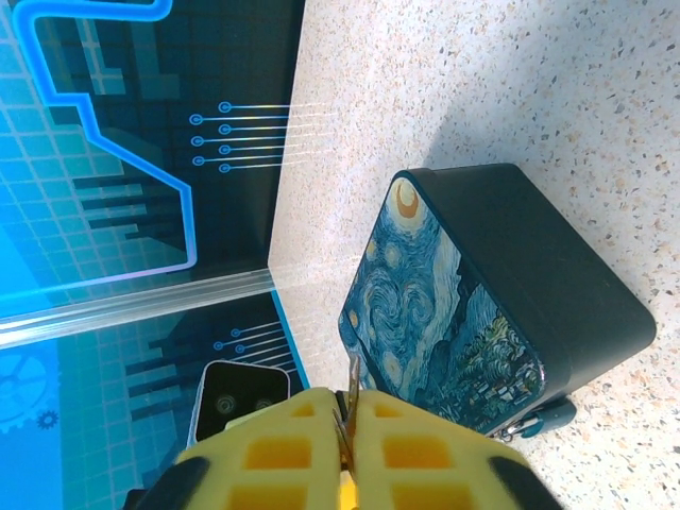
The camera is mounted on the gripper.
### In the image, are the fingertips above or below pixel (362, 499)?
Above

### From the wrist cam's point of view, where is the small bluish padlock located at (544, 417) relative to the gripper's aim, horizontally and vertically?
Right: 109 mm; down: 105 mm

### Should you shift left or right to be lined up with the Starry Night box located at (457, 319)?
Right

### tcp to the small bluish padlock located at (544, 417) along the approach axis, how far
About 96 mm

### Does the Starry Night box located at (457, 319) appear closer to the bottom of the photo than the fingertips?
No

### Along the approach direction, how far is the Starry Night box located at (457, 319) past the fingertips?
About 96 mm

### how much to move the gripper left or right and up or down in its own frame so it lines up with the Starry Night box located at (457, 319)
Right: 53 mm; down: 40 mm

